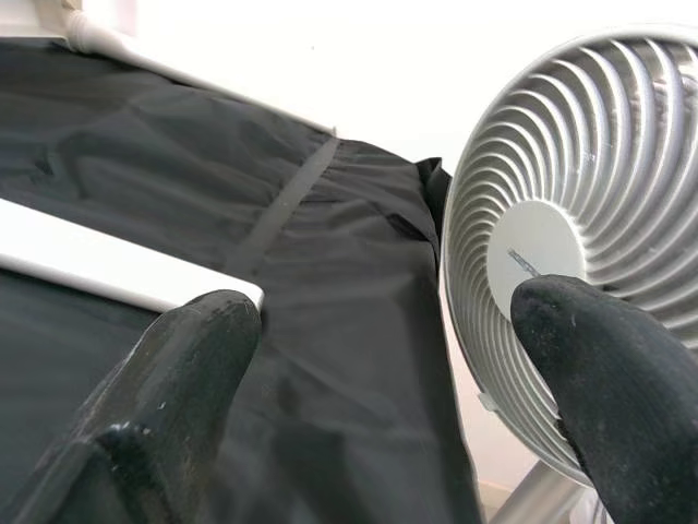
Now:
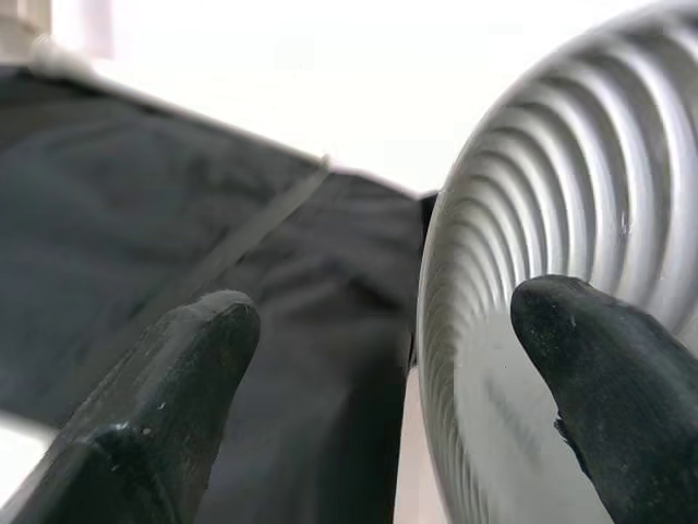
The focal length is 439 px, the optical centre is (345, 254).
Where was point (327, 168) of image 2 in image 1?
[336, 138]
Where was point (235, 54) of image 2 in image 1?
[253, 33]
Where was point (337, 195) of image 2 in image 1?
[353, 158]
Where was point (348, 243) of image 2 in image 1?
[374, 194]
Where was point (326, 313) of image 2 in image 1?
[376, 237]
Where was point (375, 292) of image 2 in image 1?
[405, 226]
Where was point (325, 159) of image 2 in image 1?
[334, 130]
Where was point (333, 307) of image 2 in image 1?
[379, 234]
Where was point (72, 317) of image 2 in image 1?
[209, 233]
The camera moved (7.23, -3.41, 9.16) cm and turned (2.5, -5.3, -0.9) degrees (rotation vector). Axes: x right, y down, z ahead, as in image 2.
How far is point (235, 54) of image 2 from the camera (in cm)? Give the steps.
Same point in image 1: (253, 33)
Lens distortion: small
With the camera's turn undone = (253, 33) rotated by (-2.5, 5.3, 0.9) degrees = (299, 58)
Parallax in x = 299 - 235 = 64 px
Pixels from centre = 299 - 345 = -46 px
Depth = (focal length * move right - pixels from centre * move ahead) / parallax = (439 * 7.23 - (-46) * 9.16) / 64 = (3173.97 - (-421.36)) / 64 = 3595.33 / 64 = 56.2 cm
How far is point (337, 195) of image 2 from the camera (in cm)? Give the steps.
Same point in image 1: (353, 158)
Lens distortion: small
With the camera's turn undone = (353, 158) rotated by (-2.5, 5.3, 0.9) degrees = (395, 178)
Parallax in x = 395 - 337 = 58 px
Pixels from centre = 395 - 345 = 50 px
Depth = (focal length * move right - pixels from centre * move ahead) / parallax = (439 * 7.23 - 50 * 9.16) / 58 = (3173.97 - 458) / 58 = 2715.97 / 58 = 46.8 cm
